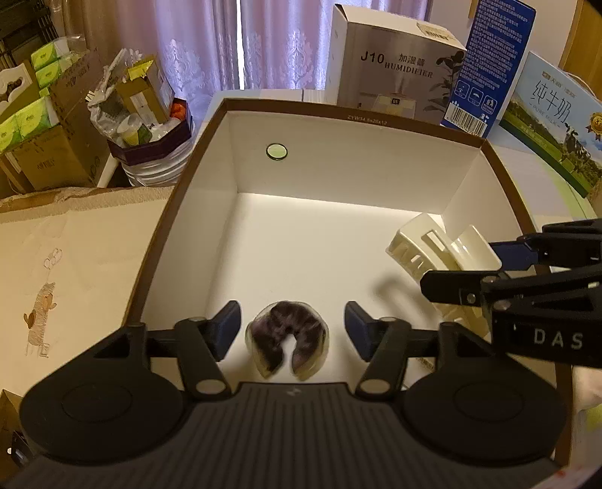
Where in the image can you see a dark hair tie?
(288,339)

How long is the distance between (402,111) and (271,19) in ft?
3.554

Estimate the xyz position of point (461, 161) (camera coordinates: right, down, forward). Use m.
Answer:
(0.163, -0.074, 0.230)

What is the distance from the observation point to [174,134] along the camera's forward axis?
0.767 m

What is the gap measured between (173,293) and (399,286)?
196 millimetres

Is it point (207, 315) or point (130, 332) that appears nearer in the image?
point (130, 332)

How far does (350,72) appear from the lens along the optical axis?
246 mm

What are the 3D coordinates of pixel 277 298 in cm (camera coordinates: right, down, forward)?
(-1.4, 5.1, 23.9)

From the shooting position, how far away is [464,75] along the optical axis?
33.4cm

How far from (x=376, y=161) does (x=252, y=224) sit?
0.136 meters

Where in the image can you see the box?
(181, 211)

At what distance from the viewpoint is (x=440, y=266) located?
144mm

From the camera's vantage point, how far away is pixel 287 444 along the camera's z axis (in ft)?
0.140

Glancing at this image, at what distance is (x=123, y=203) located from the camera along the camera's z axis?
0.652 m

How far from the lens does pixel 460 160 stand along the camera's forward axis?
0.753 ft

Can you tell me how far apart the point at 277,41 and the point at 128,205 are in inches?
37.89

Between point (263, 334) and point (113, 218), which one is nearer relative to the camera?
point (263, 334)

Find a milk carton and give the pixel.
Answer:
(553, 120)

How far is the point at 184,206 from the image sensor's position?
16.3 centimetres

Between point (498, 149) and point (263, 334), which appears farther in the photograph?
point (498, 149)
